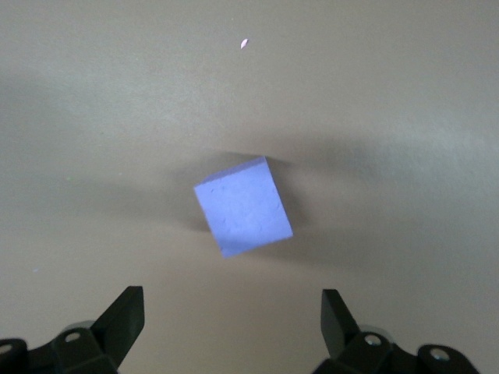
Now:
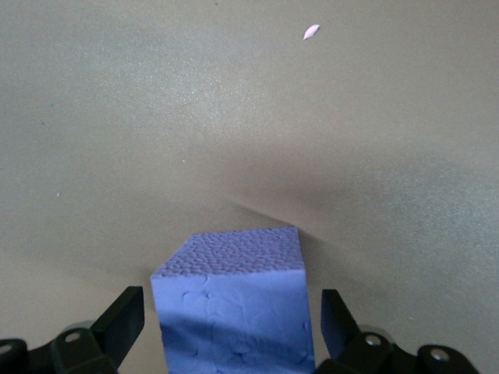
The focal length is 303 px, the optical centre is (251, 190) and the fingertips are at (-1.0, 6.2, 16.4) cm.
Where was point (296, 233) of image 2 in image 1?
[267, 167]
